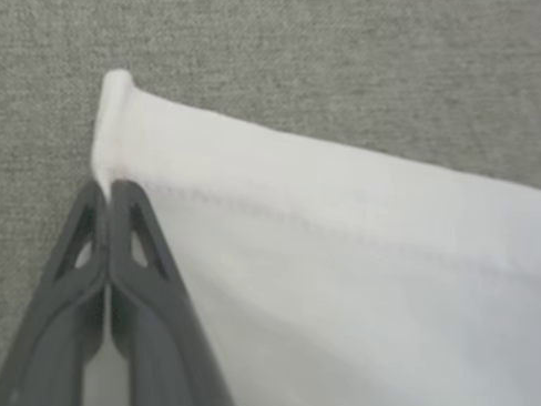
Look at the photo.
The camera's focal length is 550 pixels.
Distance between the white sleeve seen at (391,290) and the spot at pixel (205,74) please
Use millimeters.
They're about 48 mm apart.
How far away does the white sleeve seen at (391,290) sit from the point where this was shot (millimeters)?
The depth is 102 mm.
From the spot at pixel (92,110), how far is the spot at pixel (435,300) (millimeters)?
Approximately 66 mm.
Depth reading at the spot at pixel (227,343) (millimeters)?
The camera is 93 mm from the spot at pixel (227,343).
Depth estimate for the spot at pixel (18,202), please. Use millimeters.
It's 85 mm away.
What's the camera depth reading for the spot at pixel (435,300) (millimeters)?
It's 104 mm away.
